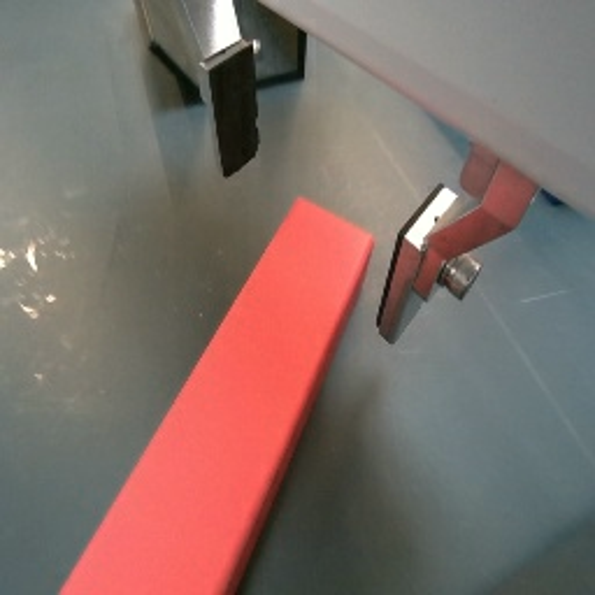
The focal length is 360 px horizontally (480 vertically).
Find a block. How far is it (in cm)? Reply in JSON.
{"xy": [191, 512], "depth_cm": 10.8}
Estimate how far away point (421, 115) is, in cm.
25.5
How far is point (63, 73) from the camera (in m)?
0.26
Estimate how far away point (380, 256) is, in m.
0.19
